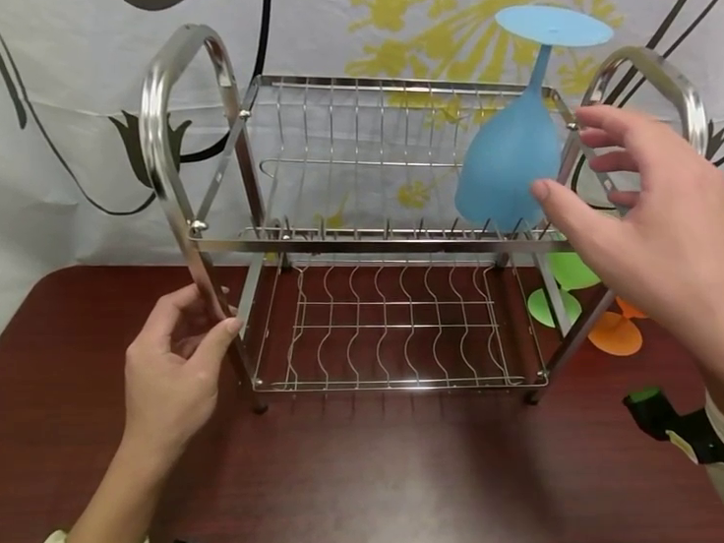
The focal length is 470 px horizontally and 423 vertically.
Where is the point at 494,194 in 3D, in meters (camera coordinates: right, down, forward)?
(0.105, -0.068, 0.360)

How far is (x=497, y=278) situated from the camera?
2.169 ft

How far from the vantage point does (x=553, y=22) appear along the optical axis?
0.29m

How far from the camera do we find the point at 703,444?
24.0 cm

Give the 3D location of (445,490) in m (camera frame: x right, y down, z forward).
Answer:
(0.086, 0.246, 0.478)

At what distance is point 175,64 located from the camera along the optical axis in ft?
0.93

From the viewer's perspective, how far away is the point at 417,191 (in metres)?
0.57

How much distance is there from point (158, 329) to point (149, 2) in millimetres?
287

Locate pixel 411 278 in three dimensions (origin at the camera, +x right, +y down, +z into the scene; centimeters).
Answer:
(6.9, 1.1, 63.0)

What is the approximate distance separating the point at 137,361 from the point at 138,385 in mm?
18

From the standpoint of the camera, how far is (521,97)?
32.6cm

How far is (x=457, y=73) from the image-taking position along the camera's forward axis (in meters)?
0.45

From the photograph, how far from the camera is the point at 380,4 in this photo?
15.74 inches

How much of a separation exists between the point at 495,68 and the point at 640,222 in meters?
0.30

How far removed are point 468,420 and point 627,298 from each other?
35.9 centimetres

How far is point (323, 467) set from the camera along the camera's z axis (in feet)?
1.62
